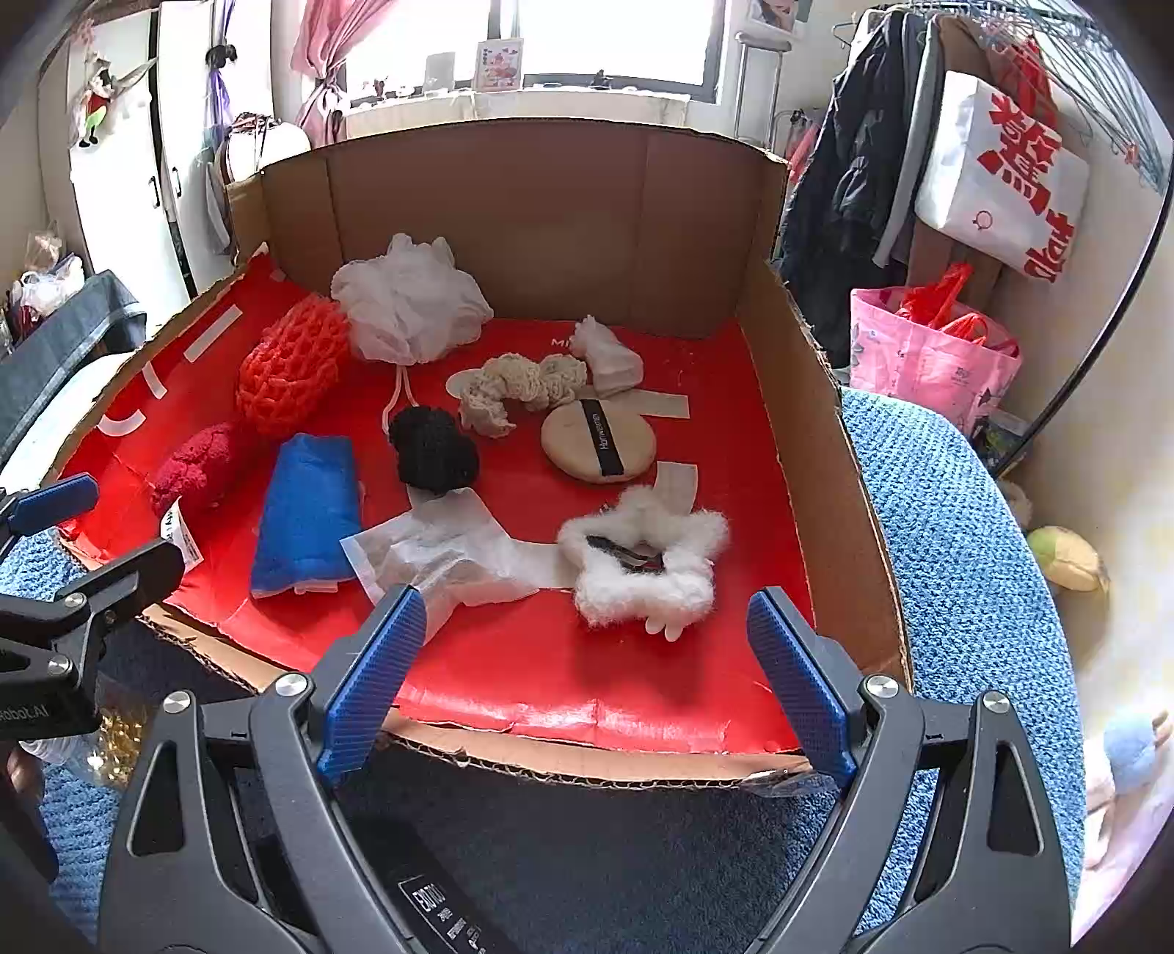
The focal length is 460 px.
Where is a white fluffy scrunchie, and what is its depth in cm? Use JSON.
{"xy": [674, 597], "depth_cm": 14.4}
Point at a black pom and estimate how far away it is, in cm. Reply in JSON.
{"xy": [438, 459], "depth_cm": 17.6}
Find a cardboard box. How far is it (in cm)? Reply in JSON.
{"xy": [637, 227], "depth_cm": 24.1}
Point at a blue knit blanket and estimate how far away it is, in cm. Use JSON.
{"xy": [960, 624], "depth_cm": 15.3}
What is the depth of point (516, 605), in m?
0.159
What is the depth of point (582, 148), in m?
0.209
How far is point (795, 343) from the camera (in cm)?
17.0
